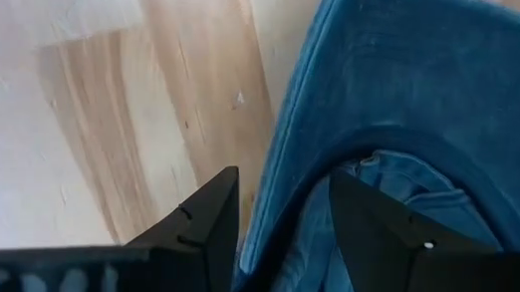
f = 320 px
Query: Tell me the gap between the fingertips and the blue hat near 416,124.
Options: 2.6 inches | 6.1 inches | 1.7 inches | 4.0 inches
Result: 4.0 inches
